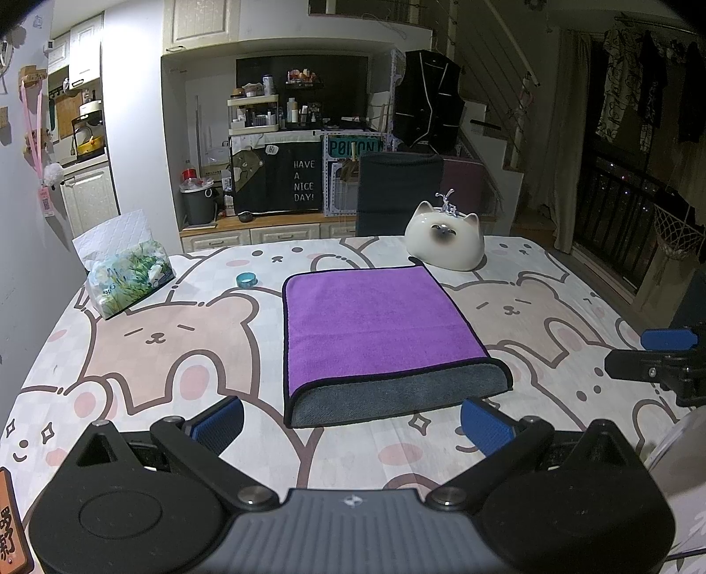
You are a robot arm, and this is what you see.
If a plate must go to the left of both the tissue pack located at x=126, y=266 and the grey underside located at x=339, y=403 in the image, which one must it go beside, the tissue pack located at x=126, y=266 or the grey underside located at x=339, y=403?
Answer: The tissue pack.
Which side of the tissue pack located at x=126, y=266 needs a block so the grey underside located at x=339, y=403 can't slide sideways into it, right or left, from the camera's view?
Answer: Right.
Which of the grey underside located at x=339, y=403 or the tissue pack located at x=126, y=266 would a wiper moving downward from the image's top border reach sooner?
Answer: The tissue pack.
